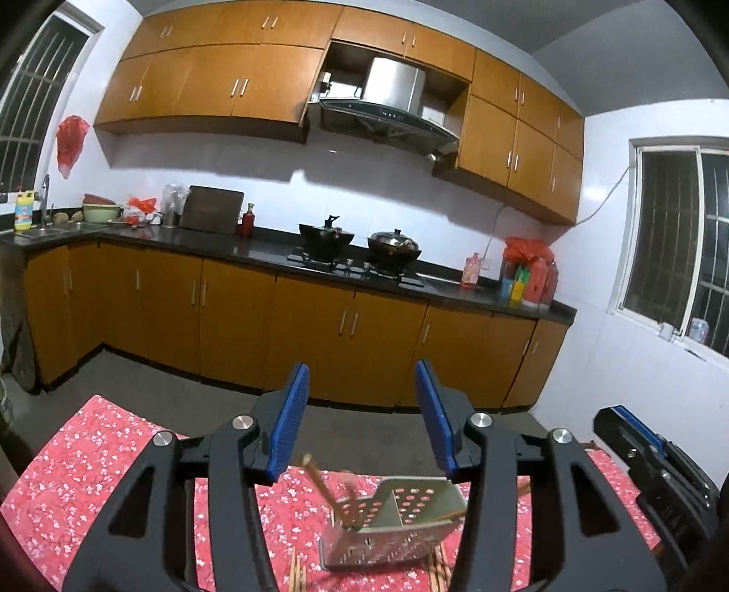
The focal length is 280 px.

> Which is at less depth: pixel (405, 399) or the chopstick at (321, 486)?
The chopstick at (321, 486).
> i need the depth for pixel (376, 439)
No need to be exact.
1.3 m.
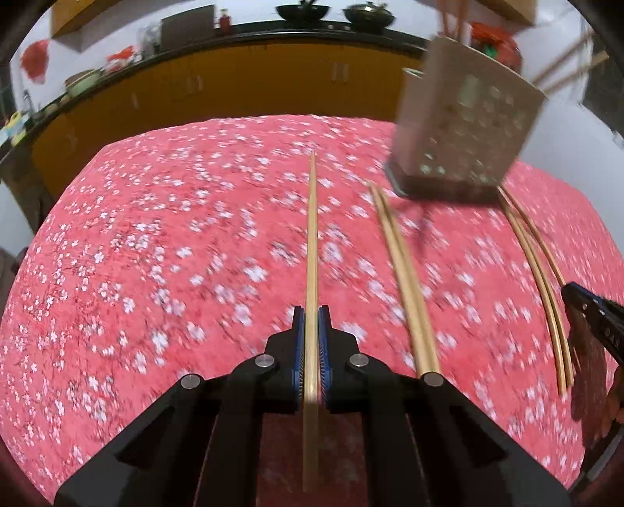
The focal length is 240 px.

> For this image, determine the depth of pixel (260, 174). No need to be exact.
0.2 m.
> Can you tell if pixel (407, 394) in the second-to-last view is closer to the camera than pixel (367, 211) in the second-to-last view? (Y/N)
Y.
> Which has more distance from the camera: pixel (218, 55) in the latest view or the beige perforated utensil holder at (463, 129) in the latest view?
Pixel (218, 55) in the latest view.
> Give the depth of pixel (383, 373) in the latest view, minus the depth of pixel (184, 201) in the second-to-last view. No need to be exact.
-1.5 m.
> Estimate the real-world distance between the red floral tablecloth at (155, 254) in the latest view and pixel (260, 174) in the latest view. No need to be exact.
0.1 m.
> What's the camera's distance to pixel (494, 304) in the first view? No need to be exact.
1.5 m.
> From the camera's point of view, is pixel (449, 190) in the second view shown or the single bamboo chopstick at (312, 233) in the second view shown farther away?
Pixel (449, 190) in the second view shown.
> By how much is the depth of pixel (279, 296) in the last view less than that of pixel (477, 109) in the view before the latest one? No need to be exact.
1.2 m.
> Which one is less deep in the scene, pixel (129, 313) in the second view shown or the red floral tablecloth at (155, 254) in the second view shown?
Pixel (129, 313) in the second view shown.
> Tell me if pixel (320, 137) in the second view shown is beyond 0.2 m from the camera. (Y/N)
Y.
